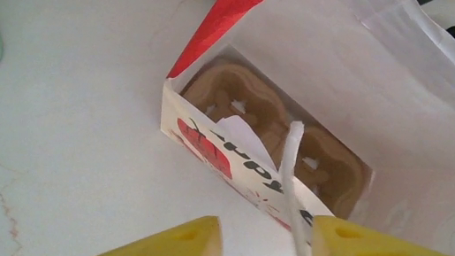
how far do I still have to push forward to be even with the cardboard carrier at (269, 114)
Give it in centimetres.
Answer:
I'd say 27 centimetres.
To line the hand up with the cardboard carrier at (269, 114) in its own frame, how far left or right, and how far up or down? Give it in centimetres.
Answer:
Go 1 centimetre to the right and 10 centimetres down.
